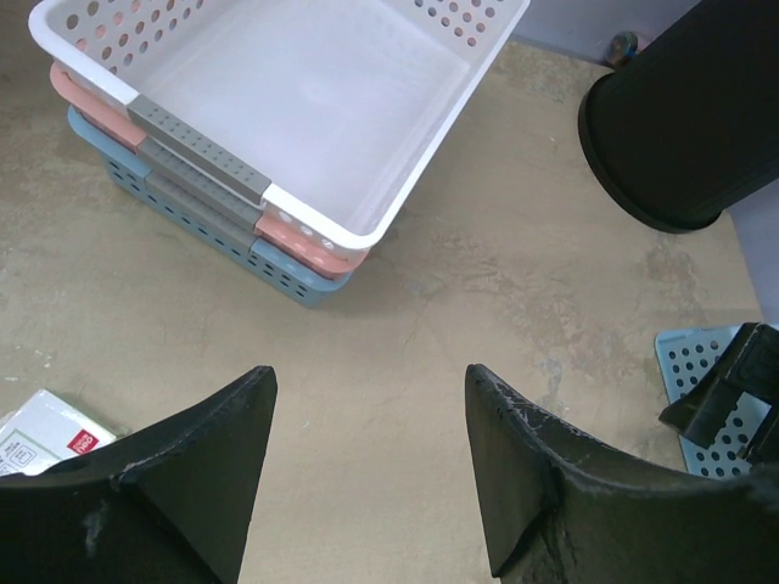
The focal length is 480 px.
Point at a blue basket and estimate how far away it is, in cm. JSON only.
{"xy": [152, 189], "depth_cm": 31.3}
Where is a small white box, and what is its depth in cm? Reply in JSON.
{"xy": [46, 432], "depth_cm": 28.1}
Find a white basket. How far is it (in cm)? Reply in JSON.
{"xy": [331, 97], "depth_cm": 38.0}
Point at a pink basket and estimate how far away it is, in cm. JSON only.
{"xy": [331, 267], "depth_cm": 28.5}
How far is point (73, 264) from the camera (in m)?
0.35
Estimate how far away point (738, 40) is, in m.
0.43
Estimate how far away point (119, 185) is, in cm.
37.0
